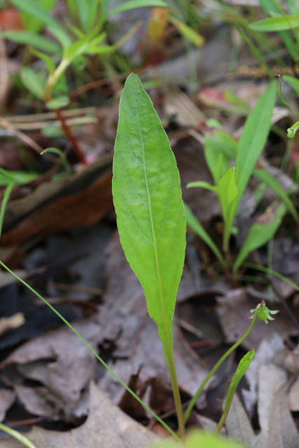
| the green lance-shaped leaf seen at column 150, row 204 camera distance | 15.7 centimetres |
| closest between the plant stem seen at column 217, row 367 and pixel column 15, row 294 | The plant stem seen at column 217, row 367 |
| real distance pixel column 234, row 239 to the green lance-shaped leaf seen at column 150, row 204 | 8.0 centimetres |
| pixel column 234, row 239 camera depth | 22.8 centimetres |
